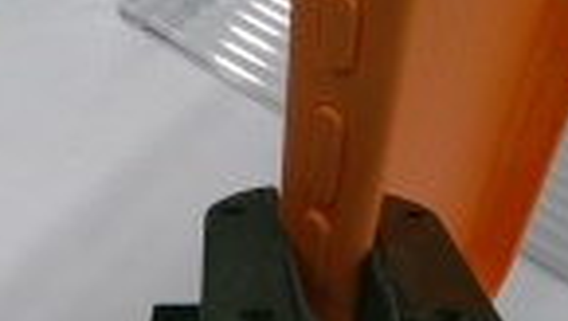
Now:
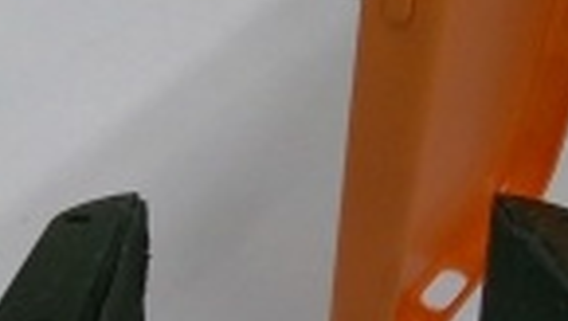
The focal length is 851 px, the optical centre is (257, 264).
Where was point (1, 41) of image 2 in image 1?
out of view
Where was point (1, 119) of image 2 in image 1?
out of view
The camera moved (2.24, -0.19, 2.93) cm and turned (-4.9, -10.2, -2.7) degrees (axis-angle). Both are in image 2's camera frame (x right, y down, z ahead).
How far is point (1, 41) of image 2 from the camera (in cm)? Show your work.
Match in image 1: out of view, so can't triangulate
Estimated depth ≈ 28.4 cm
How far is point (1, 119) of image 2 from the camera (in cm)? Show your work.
Match in image 1: out of view, so can't triangulate
Estimated depth ≈ 26.7 cm
